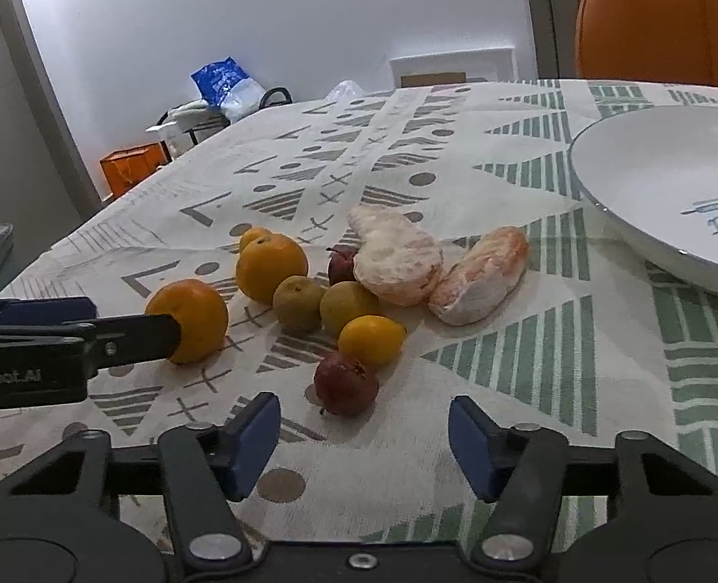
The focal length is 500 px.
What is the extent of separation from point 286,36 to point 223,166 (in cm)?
156.9

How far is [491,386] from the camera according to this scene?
0.19m

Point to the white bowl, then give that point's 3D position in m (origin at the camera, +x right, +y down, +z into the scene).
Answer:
(649, 165), at (0.184, -0.079, 0.270)

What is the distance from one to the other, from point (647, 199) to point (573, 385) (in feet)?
0.48

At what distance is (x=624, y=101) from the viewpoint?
15.50 inches

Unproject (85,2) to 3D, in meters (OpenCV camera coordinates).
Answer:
(-1.409, -1.471, 1.949)

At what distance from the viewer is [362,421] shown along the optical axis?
0.620 feet

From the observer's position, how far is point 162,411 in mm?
217

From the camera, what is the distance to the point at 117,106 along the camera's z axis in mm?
2300

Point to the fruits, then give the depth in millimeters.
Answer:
(349, 305), 222 millimeters

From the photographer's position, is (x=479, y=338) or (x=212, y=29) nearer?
(x=479, y=338)

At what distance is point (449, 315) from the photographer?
8.48 inches

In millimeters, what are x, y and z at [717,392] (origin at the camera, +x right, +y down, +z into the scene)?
(137, 39, 152)

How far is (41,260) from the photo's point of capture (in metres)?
0.41

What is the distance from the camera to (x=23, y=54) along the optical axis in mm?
1976

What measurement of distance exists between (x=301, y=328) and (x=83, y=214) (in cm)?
289.2

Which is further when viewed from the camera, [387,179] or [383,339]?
[387,179]

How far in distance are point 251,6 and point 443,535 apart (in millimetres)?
2060

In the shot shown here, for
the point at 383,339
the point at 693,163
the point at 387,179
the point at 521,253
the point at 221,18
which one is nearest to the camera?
the point at 383,339
